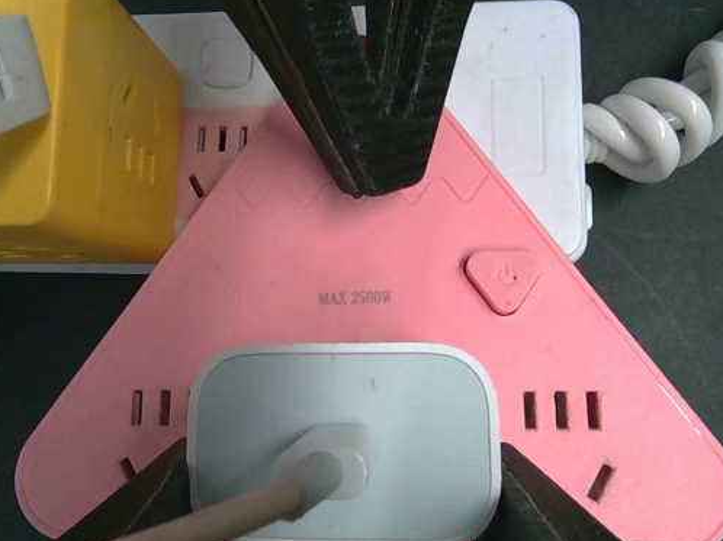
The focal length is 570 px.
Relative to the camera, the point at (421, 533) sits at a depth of 7.7 cm.
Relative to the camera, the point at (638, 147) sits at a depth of 16.2 cm.
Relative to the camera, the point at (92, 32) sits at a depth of 11.6 cm.
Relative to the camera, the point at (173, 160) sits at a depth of 16.0 cm.
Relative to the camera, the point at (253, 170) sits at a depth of 13.1 cm.
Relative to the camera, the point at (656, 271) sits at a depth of 18.1 cm.
